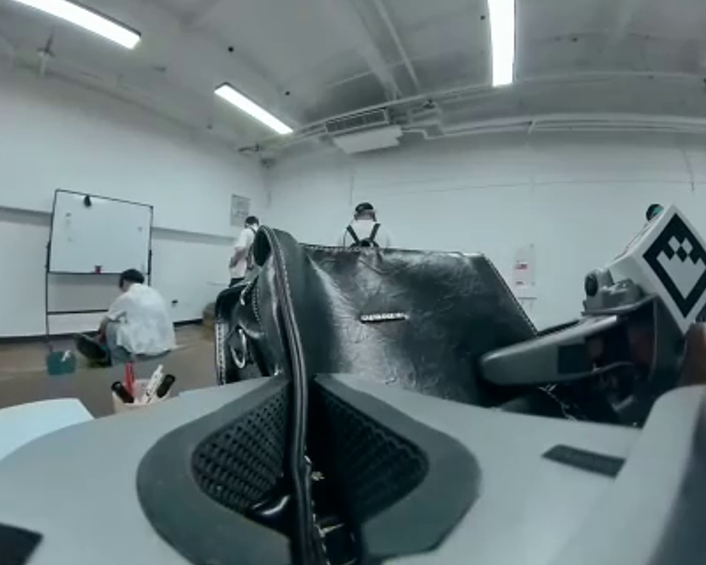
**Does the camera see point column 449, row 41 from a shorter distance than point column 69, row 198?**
No

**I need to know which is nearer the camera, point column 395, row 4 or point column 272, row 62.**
Point column 395, row 4 is nearer.

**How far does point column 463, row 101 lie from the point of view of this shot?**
Maybe 3.1 meters.

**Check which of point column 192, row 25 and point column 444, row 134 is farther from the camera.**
Point column 444, row 134.

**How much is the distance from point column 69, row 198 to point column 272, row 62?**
roughly 2.8 meters

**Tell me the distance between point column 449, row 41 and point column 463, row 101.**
About 1.0 meters apart.

